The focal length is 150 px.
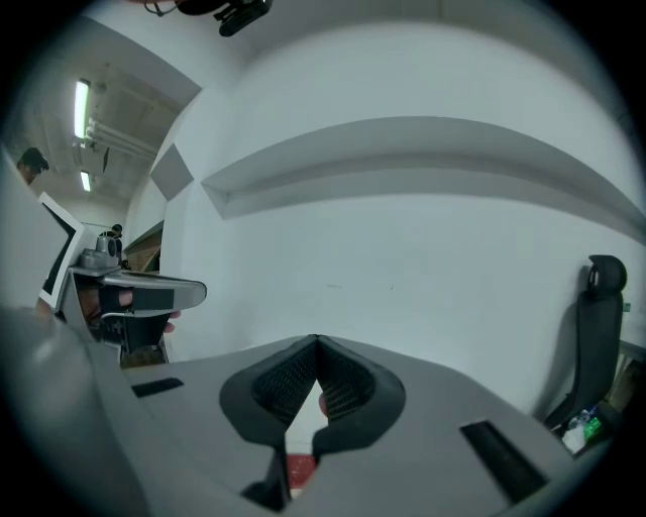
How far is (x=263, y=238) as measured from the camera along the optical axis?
1.886ft

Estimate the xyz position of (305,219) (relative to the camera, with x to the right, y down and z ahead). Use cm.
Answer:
(-5.9, -13.6, 51.9)

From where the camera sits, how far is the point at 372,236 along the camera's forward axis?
0.440m

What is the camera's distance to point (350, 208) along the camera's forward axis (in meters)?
0.469

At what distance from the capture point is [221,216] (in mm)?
668

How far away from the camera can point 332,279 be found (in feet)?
1.549

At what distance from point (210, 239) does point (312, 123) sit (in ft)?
2.095

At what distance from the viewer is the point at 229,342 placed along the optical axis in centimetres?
61.4

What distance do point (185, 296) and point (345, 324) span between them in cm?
42.1

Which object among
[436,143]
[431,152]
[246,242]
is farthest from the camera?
[246,242]

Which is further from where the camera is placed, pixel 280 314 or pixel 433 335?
pixel 280 314

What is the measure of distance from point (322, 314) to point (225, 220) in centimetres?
63.6

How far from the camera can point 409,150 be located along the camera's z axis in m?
0.398

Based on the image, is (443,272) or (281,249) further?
(281,249)

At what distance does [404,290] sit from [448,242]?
0.191 metres

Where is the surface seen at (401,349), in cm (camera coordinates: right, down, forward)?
(23.4, 27.1, 38.4)

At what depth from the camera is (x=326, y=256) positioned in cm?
48.4

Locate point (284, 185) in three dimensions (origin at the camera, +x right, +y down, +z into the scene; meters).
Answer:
(-0.152, -0.293, 0.564)

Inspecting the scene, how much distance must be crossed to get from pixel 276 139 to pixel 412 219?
1.593ft

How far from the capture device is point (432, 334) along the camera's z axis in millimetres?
359

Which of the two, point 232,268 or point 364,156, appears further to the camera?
point 232,268

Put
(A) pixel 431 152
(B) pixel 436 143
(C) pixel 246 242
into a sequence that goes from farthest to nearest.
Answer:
(C) pixel 246 242, (A) pixel 431 152, (B) pixel 436 143

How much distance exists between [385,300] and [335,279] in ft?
0.527
